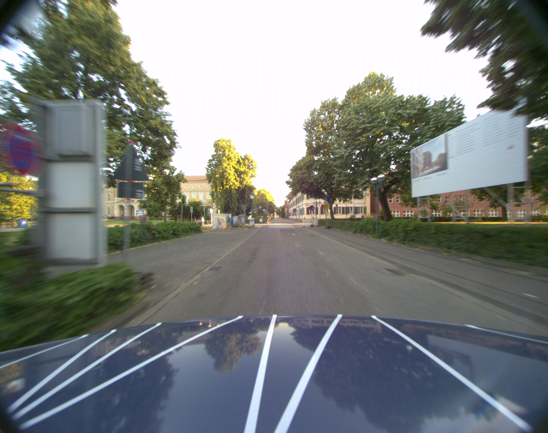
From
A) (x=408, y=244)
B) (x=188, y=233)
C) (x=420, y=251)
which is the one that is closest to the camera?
(x=420, y=251)

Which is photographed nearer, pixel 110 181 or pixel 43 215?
pixel 43 215

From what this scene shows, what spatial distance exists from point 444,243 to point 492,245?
1.56m

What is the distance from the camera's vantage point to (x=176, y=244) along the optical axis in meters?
11.1

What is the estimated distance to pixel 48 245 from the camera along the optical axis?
9.53 feet

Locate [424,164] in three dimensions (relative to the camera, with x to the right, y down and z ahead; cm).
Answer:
(745, -271, 959)

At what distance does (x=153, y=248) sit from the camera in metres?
9.69

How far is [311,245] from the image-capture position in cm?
1092

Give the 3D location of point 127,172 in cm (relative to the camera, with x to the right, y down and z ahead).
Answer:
(-281, -88, 366)

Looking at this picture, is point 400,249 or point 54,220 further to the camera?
point 400,249

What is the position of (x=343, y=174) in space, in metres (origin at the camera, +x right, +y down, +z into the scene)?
(5.52, -3.60, 15.65)

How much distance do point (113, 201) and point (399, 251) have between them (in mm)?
10026

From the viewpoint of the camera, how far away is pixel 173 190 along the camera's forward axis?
26.6 m

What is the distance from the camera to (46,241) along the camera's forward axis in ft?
9.58

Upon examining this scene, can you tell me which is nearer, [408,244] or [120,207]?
[120,207]

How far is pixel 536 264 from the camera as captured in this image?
15.1ft

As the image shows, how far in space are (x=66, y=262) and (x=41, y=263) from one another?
1.21 feet

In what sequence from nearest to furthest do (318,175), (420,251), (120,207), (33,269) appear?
(33,269), (120,207), (420,251), (318,175)

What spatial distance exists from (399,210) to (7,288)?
49409 mm

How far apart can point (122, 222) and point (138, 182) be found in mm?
793

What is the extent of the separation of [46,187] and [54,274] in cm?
130

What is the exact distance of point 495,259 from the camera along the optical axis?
5.45 metres

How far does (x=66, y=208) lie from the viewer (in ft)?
9.50
